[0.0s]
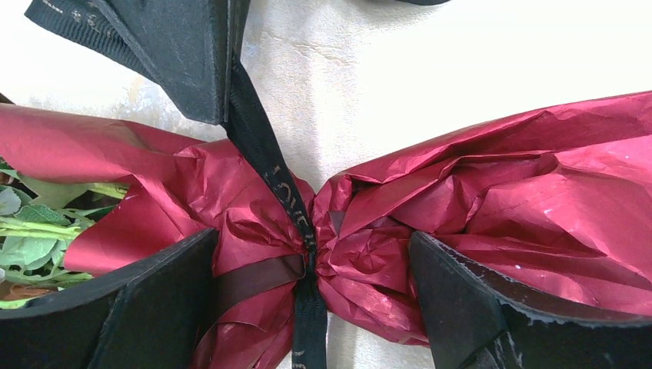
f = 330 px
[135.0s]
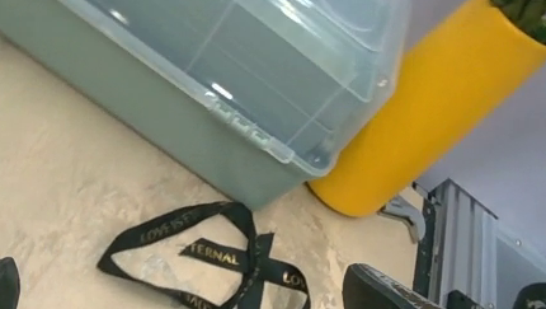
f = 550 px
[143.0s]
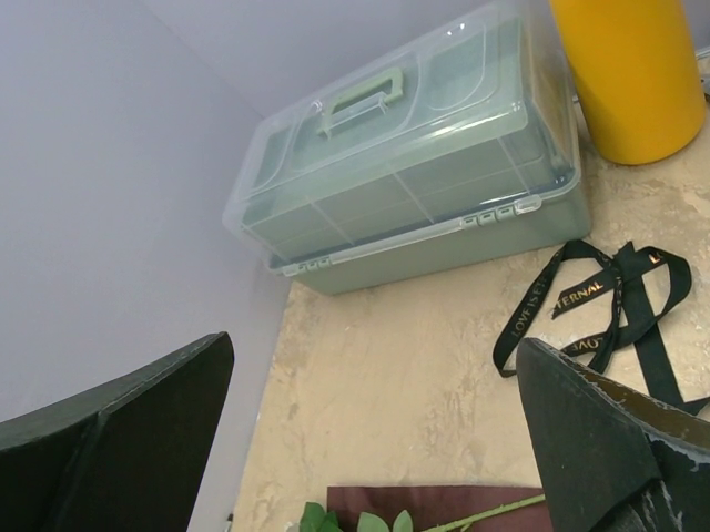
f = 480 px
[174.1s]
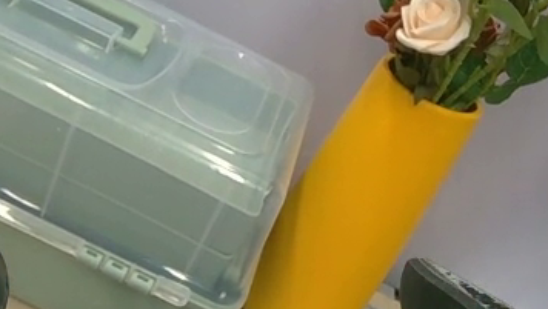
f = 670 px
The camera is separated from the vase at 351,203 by 54.3 cm.
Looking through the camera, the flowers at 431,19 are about 42.0 cm away.
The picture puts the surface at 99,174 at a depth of 44.5 cm.
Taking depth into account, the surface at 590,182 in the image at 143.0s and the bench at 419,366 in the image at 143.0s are 30.7 cm apart.
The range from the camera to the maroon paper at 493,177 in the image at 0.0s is 13.6 cm.
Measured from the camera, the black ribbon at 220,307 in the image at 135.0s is 48.9 cm away.
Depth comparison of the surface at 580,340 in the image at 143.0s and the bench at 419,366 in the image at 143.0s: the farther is the bench at 419,366 in the image at 143.0s.
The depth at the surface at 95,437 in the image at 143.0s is 8.4 cm.
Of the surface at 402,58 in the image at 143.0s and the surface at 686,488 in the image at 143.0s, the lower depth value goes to the surface at 686,488 in the image at 143.0s.
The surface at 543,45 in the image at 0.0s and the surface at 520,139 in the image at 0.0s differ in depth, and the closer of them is the surface at 520,139 in the image at 0.0s.
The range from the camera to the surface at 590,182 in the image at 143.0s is 56.0 cm.
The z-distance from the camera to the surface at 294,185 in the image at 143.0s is 56.0 cm.
